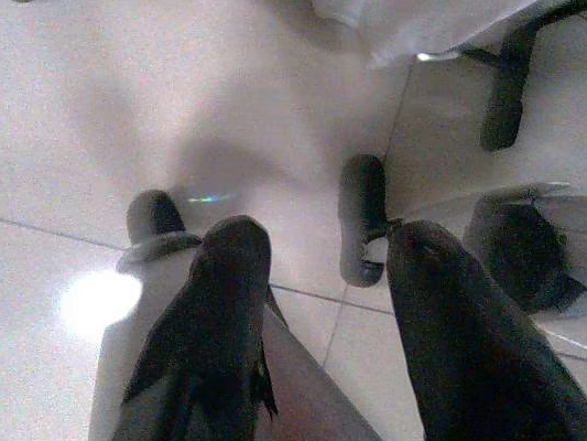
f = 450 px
<question>distance from camera to the tiled floor @ <68, 87> (millimeters)?</question>
<answer>529mm</answer>
<question>Estimate depth: the spot at <344, 117>. Use millimeters.</question>
<answer>613mm</answer>
<question>What depth does the camera see the spot at <234, 78> at (millimeters)?</question>
<answer>573mm</answer>
<question>Estimate depth: the spot at <394, 158>. Use millimeters.</question>
<answer>638mm</answer>
<question>Between the spot at <58, 313> and the tiled floor @ <68, 87>, what's the distance (millimeters)?</question>
<answer>278mm</answer>
<question>Range to the spot at <21, 434> (millimeters)?</question>
<answer>570mm</answer>
<question>In this picture, how far from the camera is the spot at <58, 313> (millimeters)?</question>
<answer>559mm</answer>
